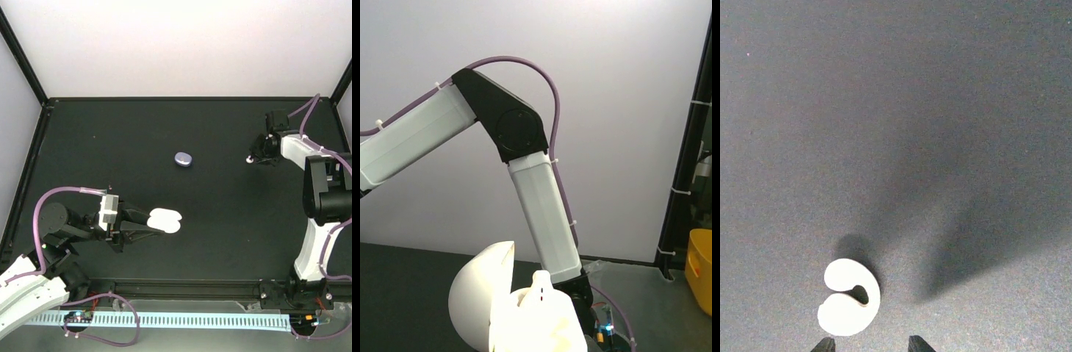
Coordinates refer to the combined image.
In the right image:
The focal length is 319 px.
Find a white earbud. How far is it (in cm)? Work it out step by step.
Position in the image: (845, 314)
Opposite edges: (830, 295), (880, 303)
Size in the image = √((880 - 830)² + (303 - 295)²) = 51 px
True size ≈ 2.1 cm
Distance = focal length · true size / size in the image = 319 · 2.1 / 51 = 13.1 cm
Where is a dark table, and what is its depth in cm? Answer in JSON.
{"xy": [776, 110], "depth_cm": 13.8}
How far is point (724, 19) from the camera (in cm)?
14.3
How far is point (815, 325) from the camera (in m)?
0.14
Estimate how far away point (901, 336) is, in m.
0.13
